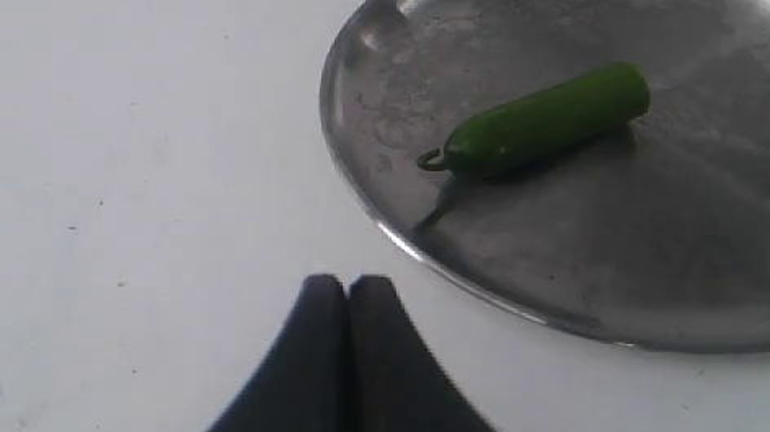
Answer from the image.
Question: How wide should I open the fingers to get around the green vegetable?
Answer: 0.026 m

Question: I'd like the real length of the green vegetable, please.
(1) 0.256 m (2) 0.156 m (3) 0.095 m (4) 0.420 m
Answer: (3)

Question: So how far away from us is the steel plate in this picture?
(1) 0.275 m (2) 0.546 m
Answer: (1)

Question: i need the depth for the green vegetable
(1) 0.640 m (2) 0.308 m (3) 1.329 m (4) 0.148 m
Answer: (2)

